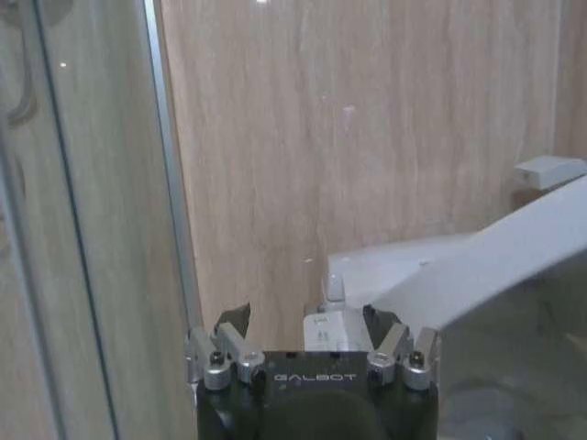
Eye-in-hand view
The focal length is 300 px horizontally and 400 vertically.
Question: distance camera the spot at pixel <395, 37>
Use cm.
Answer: 83.7 centimetres.

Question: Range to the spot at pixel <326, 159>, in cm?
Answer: 84.7 centimetres.

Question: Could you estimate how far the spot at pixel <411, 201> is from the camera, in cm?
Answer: 87.4 centimetres.

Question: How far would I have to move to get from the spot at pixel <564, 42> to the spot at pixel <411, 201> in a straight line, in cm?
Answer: 56.2 centimetres.

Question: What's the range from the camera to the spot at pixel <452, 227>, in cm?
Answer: 89.1 centimetres.

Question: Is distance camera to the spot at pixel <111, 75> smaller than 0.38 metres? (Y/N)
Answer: N.

